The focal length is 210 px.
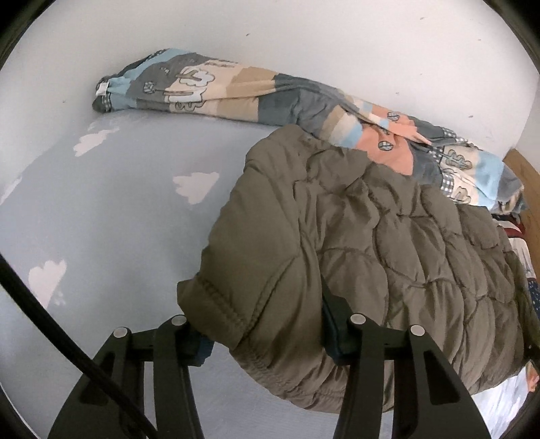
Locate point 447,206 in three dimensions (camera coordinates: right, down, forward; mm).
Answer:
(236, -26, 199)

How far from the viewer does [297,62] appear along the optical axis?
2.291ft

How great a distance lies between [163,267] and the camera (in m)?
0.22

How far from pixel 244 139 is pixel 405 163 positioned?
0.40 m

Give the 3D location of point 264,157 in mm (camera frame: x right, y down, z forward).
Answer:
(-4, -58, 168)

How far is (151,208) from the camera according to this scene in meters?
0.27

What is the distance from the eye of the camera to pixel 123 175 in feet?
0.99

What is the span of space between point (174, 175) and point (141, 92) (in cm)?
38.3

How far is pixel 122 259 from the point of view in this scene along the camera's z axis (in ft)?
0.68

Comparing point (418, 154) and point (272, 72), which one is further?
point (272, 72)

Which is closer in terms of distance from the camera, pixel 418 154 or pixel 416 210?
pixel 416 210

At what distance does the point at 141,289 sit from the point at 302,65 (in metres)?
0.97

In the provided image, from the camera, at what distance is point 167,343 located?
0.06 m

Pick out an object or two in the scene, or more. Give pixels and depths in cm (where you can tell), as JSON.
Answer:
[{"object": "patchwork quilt", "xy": [270, 98], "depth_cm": 44.9}, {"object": "olive quilted puffer jacket", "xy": [387, 243], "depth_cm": 15.8}, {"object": "light blue bed sheet", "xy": [118, 209], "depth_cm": 25.4}, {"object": "black cable", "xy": [52, 324]}]

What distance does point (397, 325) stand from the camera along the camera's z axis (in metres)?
0.12

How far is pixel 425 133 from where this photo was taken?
18.91 inches

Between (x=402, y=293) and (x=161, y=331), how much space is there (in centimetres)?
16.2

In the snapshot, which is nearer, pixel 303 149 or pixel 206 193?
pixel 303 149
